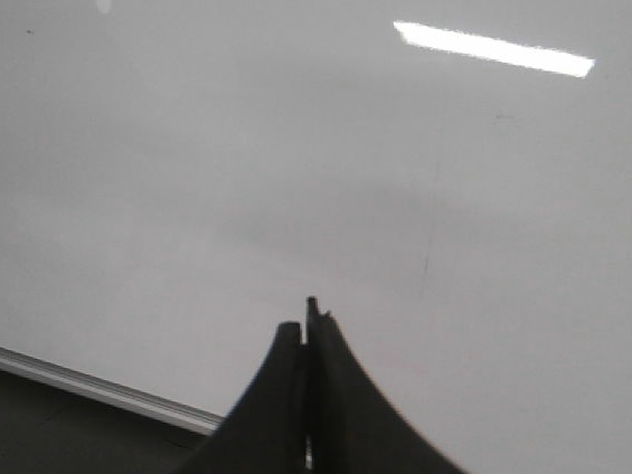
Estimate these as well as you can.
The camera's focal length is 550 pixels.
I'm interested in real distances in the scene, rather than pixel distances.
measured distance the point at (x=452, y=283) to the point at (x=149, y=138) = 8.4 inches
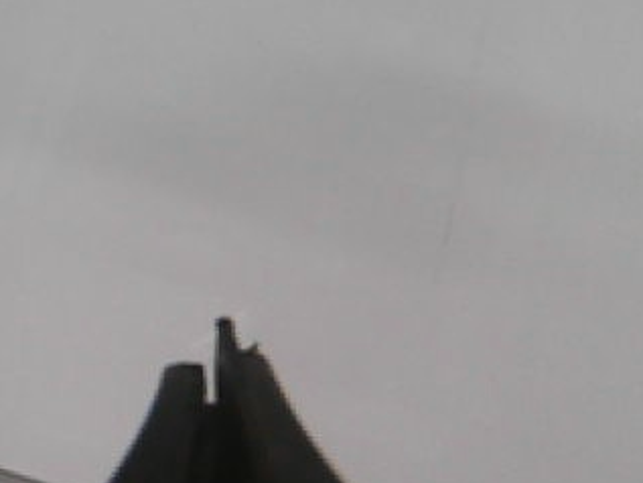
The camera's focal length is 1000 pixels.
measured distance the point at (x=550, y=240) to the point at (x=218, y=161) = 4.4 inches
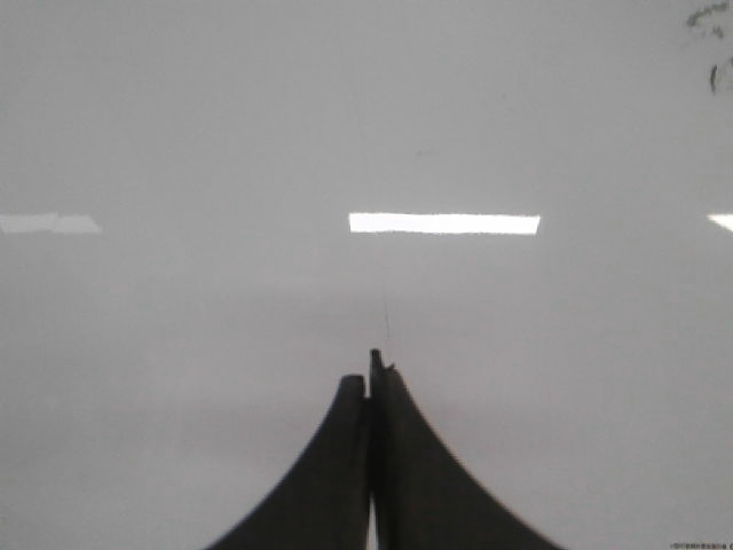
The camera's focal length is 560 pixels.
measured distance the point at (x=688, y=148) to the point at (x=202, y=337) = 11.4 inches
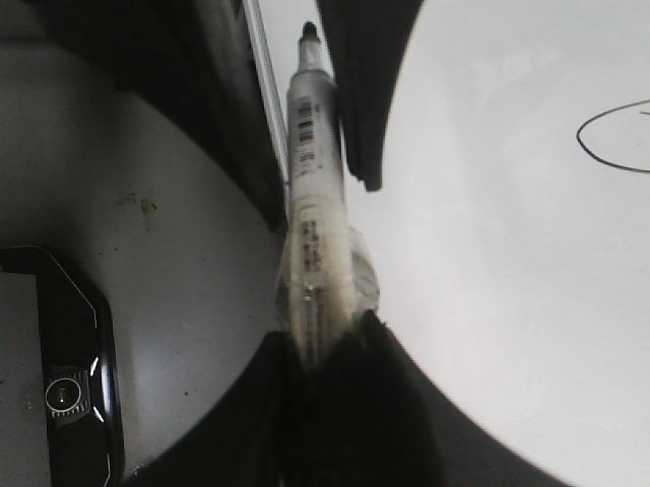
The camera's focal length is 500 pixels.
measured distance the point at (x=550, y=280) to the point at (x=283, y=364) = 9.7 inches
